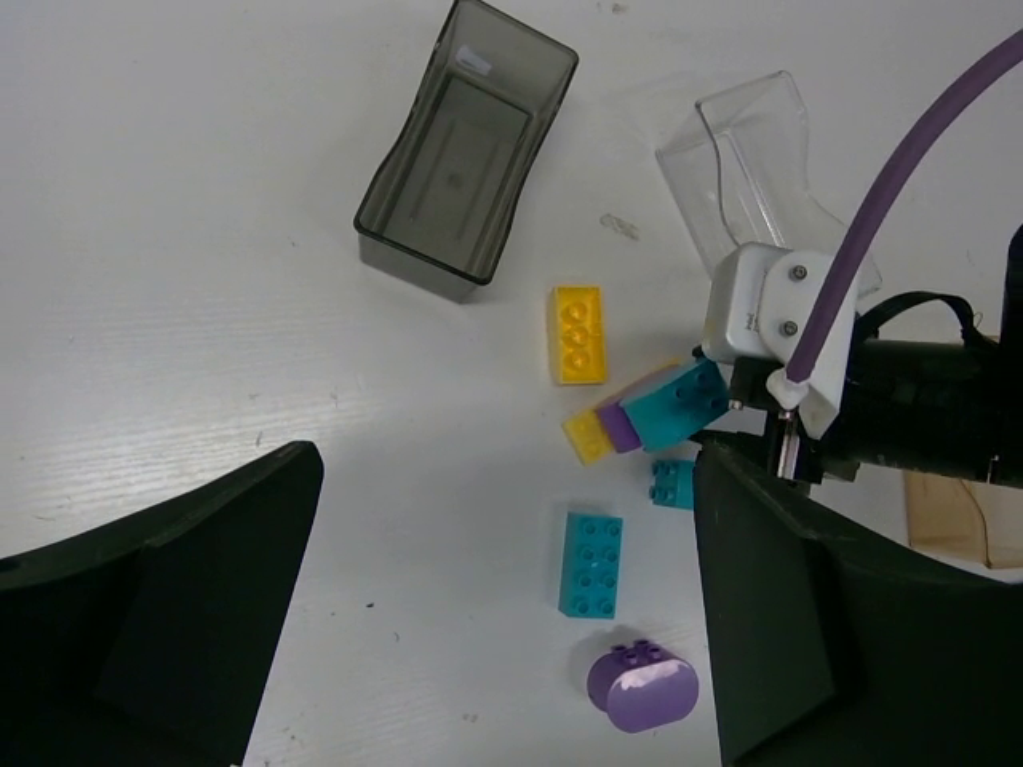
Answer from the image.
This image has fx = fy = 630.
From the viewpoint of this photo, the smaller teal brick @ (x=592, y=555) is 39.2 cm away.
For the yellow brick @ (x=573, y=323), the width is 3.4 cm.
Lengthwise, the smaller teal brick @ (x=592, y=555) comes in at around 6.2 cm.
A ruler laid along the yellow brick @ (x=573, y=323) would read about 6.3 cm.
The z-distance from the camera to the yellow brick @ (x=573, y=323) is 40.5 cm.
